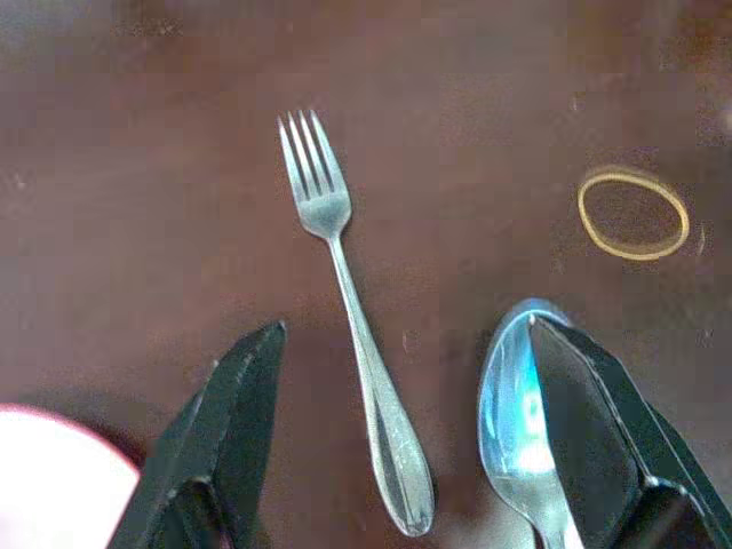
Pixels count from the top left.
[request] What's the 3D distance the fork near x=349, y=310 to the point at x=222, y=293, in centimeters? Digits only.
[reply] 5
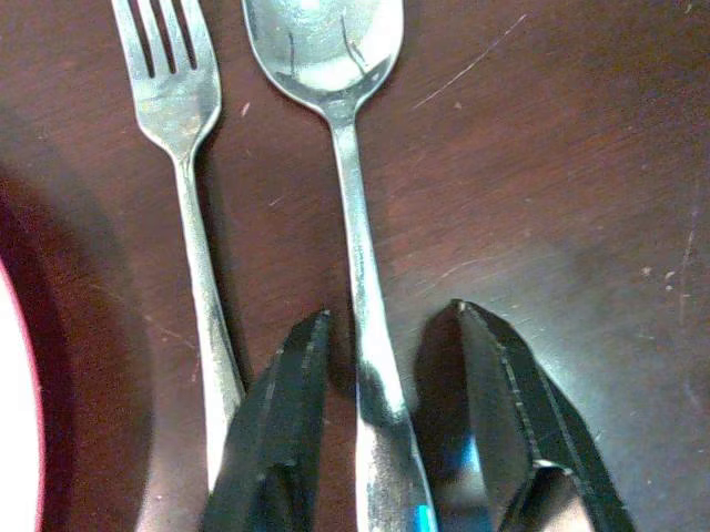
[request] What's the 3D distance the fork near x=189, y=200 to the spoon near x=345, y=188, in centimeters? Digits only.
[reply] 4
